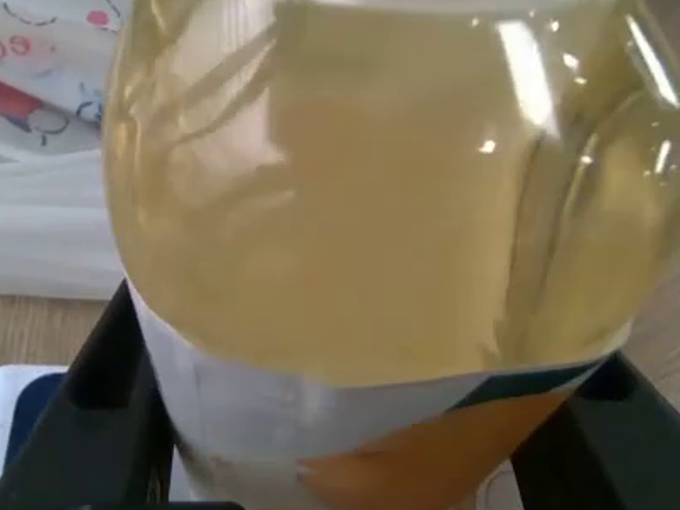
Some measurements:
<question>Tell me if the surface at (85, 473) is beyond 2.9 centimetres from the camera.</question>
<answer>Yep.</answer>
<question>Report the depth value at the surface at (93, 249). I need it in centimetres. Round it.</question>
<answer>That's 22 centimetres.</answer>
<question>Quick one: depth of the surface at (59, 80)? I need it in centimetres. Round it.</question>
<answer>31 centimetres from the camera.</answer>
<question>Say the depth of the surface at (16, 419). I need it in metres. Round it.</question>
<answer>0.15 metres.</answer>
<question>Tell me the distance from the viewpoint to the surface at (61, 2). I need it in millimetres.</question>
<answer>Its depth is about 278 millimetres.</answer>
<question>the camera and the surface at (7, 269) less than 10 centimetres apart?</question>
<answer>Nope.</answer>
